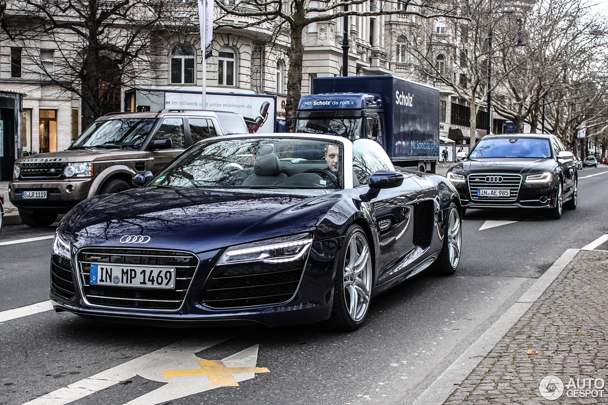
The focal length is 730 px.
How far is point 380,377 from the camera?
3963 mm

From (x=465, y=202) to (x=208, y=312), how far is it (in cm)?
971

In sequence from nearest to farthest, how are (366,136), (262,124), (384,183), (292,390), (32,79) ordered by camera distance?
(292,390) → (384,183) → (366,136) → (262,124) → (32,79)

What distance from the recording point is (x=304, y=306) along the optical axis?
4.32 metres

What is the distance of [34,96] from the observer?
37344mm

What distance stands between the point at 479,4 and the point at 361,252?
113ft

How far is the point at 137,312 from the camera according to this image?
4188 mm

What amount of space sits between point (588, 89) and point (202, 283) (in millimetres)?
69462

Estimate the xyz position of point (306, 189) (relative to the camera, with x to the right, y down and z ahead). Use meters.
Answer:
(0.02, -0.09, 5.18)

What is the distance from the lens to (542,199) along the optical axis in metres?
13.0

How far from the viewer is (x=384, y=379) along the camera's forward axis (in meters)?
3.93

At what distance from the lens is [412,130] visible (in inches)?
853

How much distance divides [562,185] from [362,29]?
39280 mm

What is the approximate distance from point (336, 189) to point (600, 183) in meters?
29.7

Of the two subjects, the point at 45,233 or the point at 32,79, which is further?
the point at 32,79

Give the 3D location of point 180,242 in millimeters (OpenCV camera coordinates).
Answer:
(-702, 227, 4129)

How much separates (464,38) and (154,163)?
34.2m

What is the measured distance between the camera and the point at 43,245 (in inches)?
381

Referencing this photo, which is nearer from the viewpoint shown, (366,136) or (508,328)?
(508,328)

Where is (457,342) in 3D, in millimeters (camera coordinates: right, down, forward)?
(1004, 915, 4750)

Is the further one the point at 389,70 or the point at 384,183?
the point at 389,70

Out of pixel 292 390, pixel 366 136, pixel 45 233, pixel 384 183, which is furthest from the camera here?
pixel 366 136

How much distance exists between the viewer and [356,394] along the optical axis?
3.66 m
